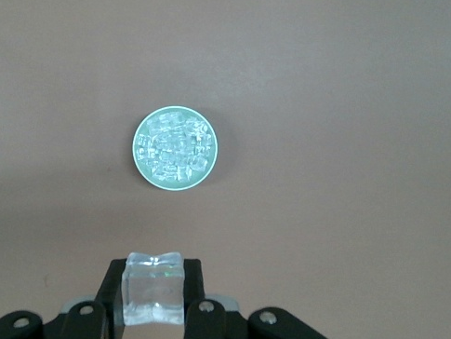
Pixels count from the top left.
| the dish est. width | 5.3 in |
